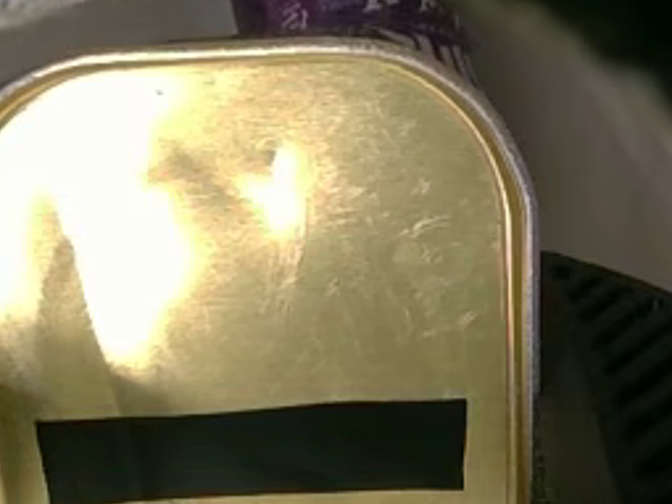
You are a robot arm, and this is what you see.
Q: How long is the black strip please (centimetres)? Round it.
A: 4
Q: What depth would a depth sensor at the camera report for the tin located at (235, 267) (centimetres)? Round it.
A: 9
